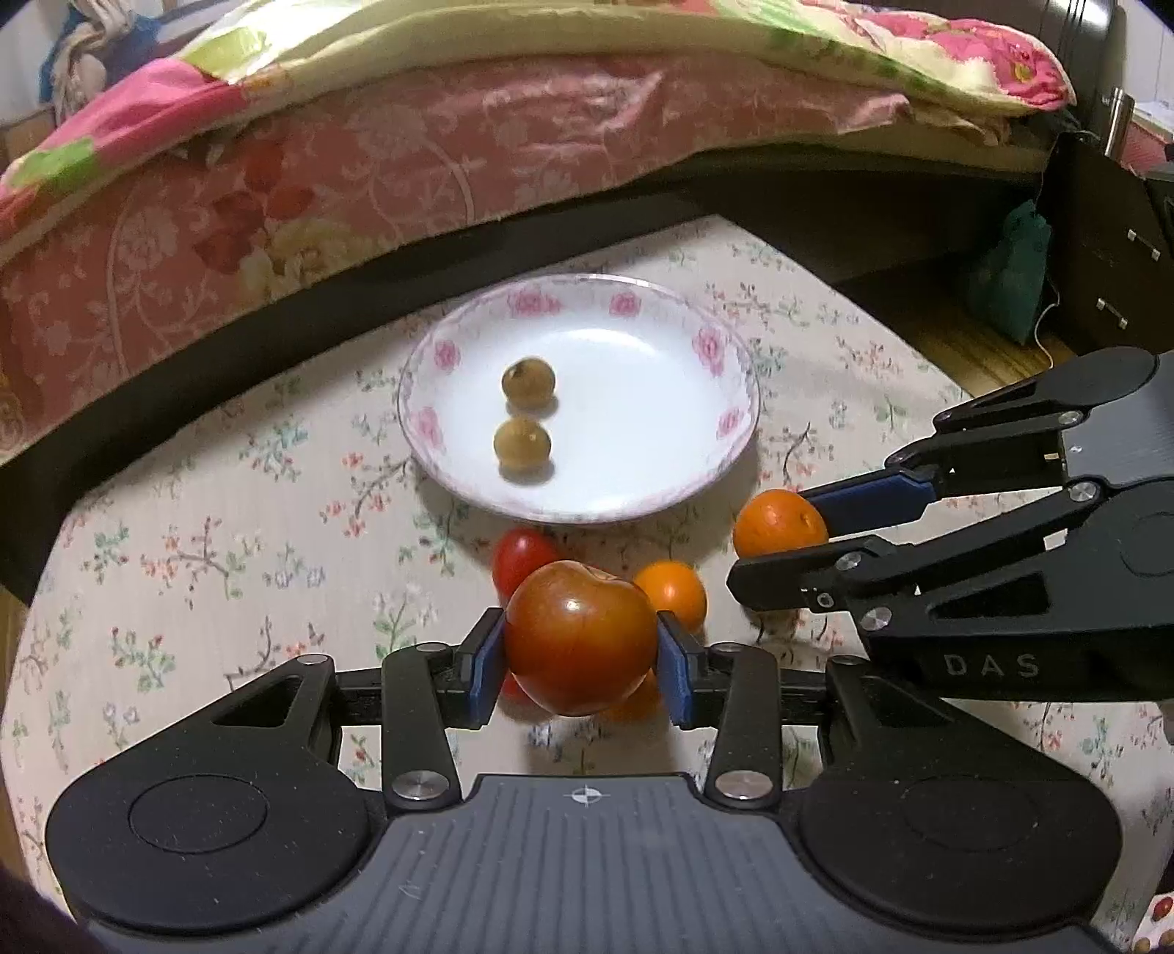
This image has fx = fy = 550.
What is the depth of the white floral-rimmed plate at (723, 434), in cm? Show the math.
Physical size ≈ 17.6 cm
Edge pixels: (395, 399), (759, 399)
Apparent size = 759 − 395 = 364 px
Distance from the camera = focal length × physical size / apparent size = 550 × 17.6 / 364 = 26.6 cm
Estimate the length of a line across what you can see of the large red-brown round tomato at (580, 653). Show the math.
Physical size ≈ 3.7 cm
Edge pixels: (579, 716), (583, 564)
Apparent size = √((583 − 579)² + (716 − 564)²) = 152 px
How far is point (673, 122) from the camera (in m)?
0.335
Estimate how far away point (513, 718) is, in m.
0.195
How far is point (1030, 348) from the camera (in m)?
0.830
